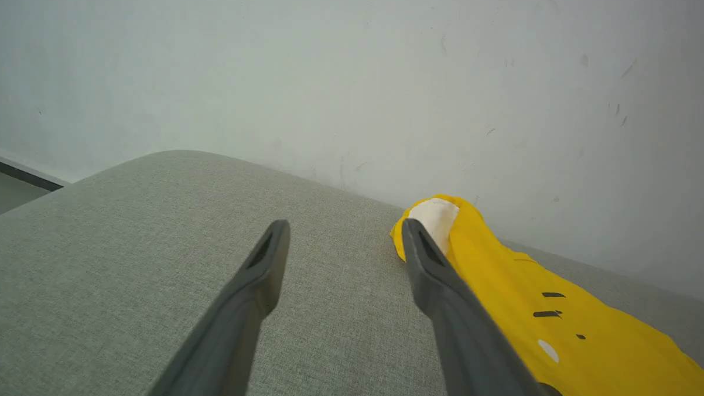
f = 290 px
Comparing the point at (213, 147) with the point at (279, 360), the object at greater depth is the point at (213, 147).
Comparing the point at (100, 119) with the point at (472, 229), the object at greater depth is the point at (100, 119).
Comparing the point at (159, 33) with the point at (498, 285), the object at greater depth is the point at (159, 33).
The estimated depth of the point at (333, 62) from the camera is 19.4 in.
Measured point to point, the point at (498, 285) and the point at (472, 229) are 2.4 in apart.
Measured point to point, the point at (279, 360) and the point at (213, 147) are 21.9 in apart.
